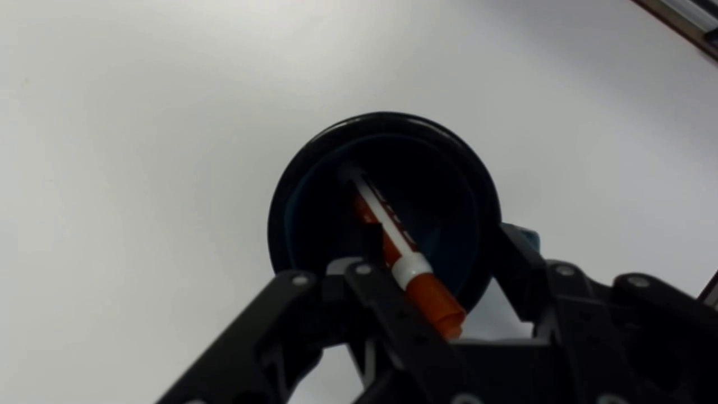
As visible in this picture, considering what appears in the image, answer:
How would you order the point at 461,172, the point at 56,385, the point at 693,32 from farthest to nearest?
the point at 56,385, the point at 693,32, the point at 461,172

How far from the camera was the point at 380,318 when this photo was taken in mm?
94

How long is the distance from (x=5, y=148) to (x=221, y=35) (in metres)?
0.161

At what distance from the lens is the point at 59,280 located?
0.276m

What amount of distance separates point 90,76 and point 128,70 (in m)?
0.025

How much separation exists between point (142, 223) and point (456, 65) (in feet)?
0.754

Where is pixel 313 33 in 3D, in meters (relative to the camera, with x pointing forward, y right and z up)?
(0.265, -0.031, 0.110)

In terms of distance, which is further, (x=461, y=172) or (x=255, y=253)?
(x=255, y=253)

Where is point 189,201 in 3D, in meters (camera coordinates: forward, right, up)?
(0.271, -0.114, 0.002)

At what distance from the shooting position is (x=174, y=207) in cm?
27.2

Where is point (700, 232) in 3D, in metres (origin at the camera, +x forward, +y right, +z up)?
(0.267, 0.220, -0.019)

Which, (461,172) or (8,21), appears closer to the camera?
(461,172)

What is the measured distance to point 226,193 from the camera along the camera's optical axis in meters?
0.271

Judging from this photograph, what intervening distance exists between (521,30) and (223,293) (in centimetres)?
25.9

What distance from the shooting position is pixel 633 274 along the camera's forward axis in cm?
11.9

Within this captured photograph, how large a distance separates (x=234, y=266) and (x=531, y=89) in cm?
22.5

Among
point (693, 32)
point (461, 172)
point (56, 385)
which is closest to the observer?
point (461, 172)

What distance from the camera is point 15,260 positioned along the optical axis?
27.6 cm

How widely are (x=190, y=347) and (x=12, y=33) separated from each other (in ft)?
0.773

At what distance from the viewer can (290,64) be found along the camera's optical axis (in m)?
0.266

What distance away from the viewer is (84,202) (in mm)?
273

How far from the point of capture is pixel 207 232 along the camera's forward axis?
0.273m
